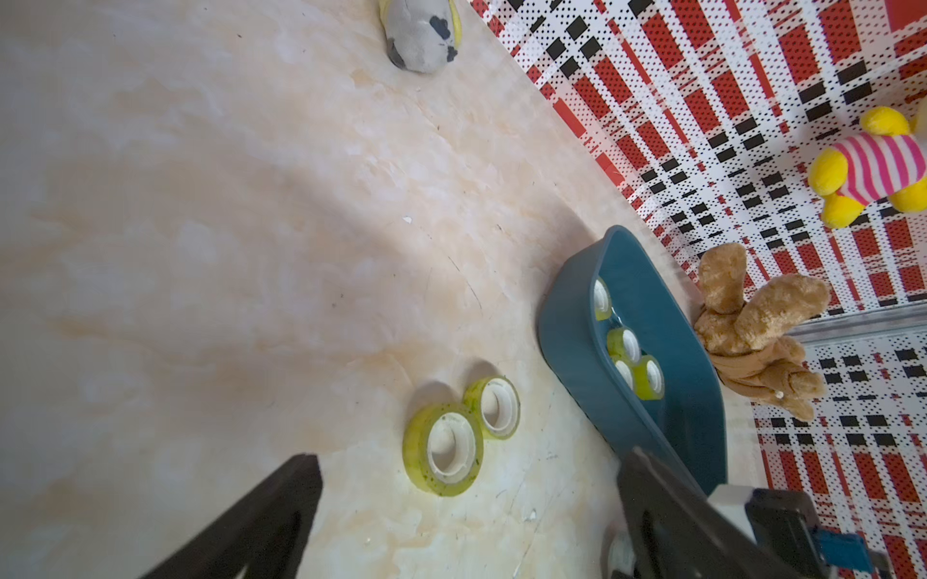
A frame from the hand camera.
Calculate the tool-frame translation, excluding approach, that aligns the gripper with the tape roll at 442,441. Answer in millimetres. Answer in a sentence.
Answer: In gripper coordinates, pointing the fingers straight at the tape roll at 442,441 calls for a shift of 15 mm left and 88 mm down.
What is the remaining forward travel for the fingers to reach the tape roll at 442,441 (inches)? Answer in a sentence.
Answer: Ignoring sideways offset, the tape roll at 442,441 is ahead of the fingertips along the gripper's pointing direction by 3.2 in.
